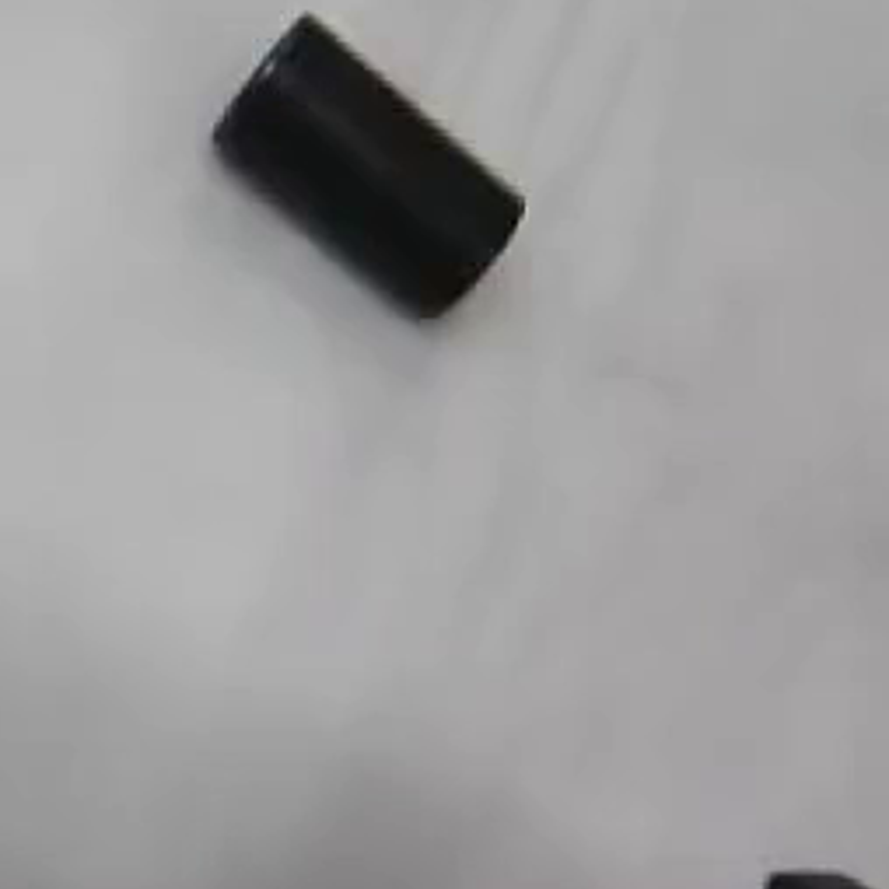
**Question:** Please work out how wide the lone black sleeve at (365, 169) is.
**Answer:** Roughly 0.7 in.

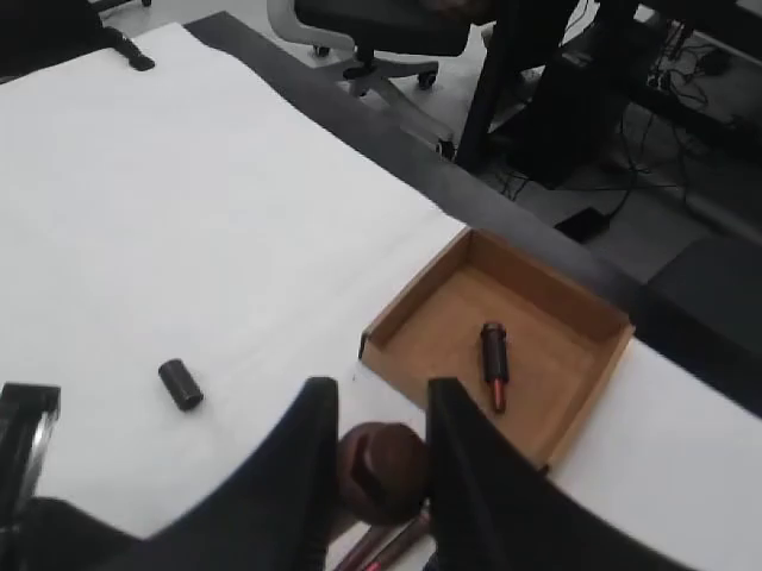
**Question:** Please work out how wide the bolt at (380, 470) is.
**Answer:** Roughly 0.7 in.

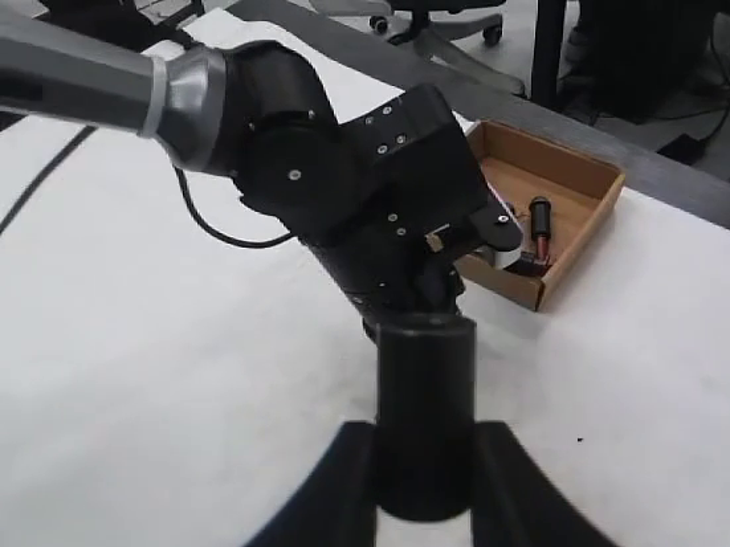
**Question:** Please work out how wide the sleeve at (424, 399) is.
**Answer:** Roughly 0.7 in.

